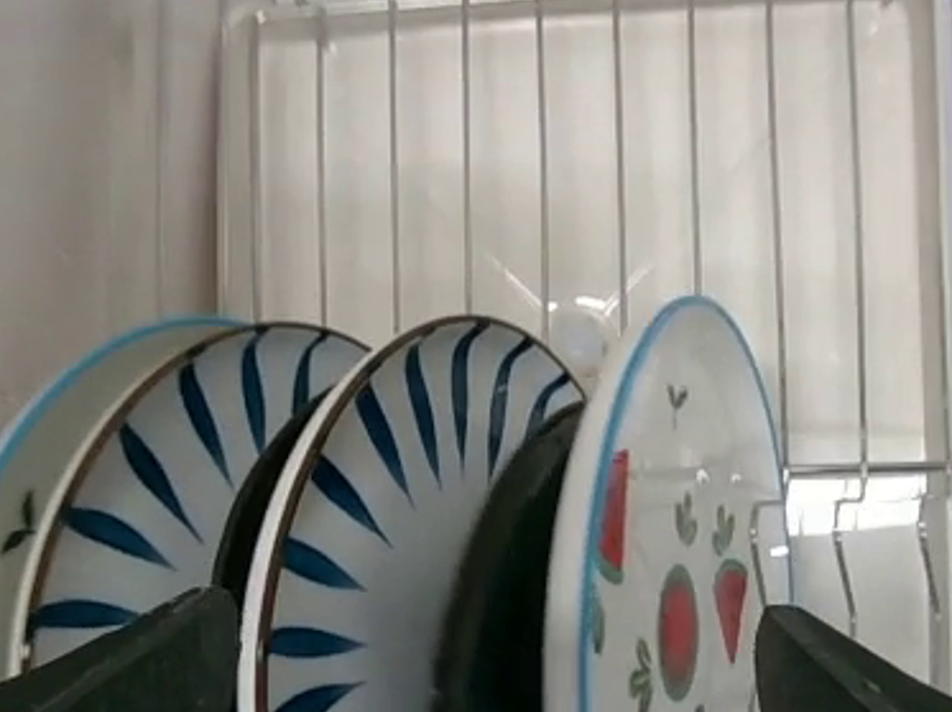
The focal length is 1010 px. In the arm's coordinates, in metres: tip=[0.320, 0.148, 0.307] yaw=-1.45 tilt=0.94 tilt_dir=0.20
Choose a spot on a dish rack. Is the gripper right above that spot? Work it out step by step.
Dish rack: pixel (557, 159)
Spot straight below the gripper: (542, 594)
Offset right in the image ~ -0.016 m
Offset up in the image ~ 0.174 m
Image right, in the arm's axes = (cos(yaw), sin(yaw)) = (cos(-1.45), sin(-1.45)) = (0.121, -0.993)
Image up, in the arm's axes = (-sin(yaw), cos(yaw)) = (0.993, 0.121)
Move = offset right * image right + offset up * image up = -0.016 * (0.121, -0.993) + 0.174 * (0.993, 0.121) = (0.171, 0.037) m
Goal = tip + move = (0.320, 0.148) + (0.171, 0.037) = (0.491, 0.185) m
Length of the move = sqrt(0.171**2 + 0.037**2) = 0.175 m
Lined up (within 0.02 m)? 0.175 >= 0.02, so no
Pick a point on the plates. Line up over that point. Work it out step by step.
Plates: pixel (366, 695)
Spot straight below the gripper: (542, 594)
Offset right in the image ~ -0.055 m
Offset up in the image ~ -0.030 m
Image right, in the arm's axes = (cos(yaw), sin(yaw)) = (cos(-1.45), sin(-1.45)) = (0.121, -0.993)
Image up, in the arm's axes = (-sin(yaw), cos(yaw)) = (0.993, 0.121)
Move = offset right * image right + offset up * image up = -0.055 * (0.121, -0.993) + (-0.030) * (0.993, 0.121) = (-0.036, 0.051) m
Goal = tip + move = (0.320, 0.148) + (-0.036, 0.051) = (0.284, 0.199) m
Length of the move = sqrt((-0.036)**2 + 0.051**2) = 0.062 m
Already lined up (within 0.02 m)? 0.062 >= 0.02, so no
